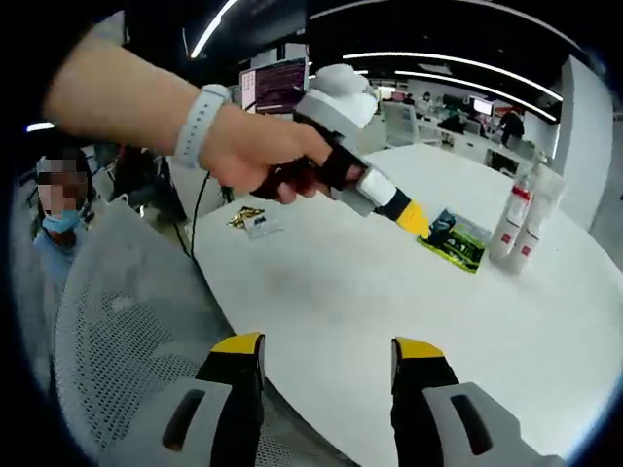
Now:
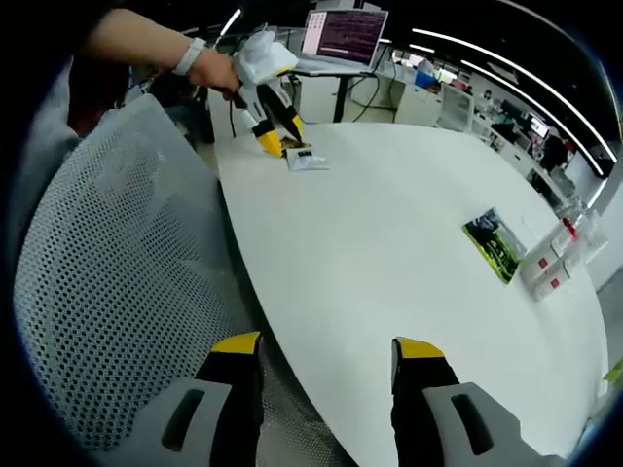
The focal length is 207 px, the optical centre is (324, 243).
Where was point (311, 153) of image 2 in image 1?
[264, 218]
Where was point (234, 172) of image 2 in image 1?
[206, 250]
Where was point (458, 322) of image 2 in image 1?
[430, 324]
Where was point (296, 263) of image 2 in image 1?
[271, 315]
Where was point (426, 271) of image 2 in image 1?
[386, 291]
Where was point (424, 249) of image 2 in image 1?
[381, 272]
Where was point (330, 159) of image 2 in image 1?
[283, 219]
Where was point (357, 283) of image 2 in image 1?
[324, 319]
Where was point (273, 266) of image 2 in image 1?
[253, 322]
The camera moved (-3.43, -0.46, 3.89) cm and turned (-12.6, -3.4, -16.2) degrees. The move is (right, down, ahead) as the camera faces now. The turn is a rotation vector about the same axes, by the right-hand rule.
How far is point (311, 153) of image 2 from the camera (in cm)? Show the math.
In image 1: (264, 218)
Lens distortion: too large to triangulate
Estimated depth ≈ 32.1 cm
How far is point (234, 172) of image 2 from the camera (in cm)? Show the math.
In image 1: (206, 250)
Lens distortion: too large to triangulate
Estimated depth ≈ 27.0 cm
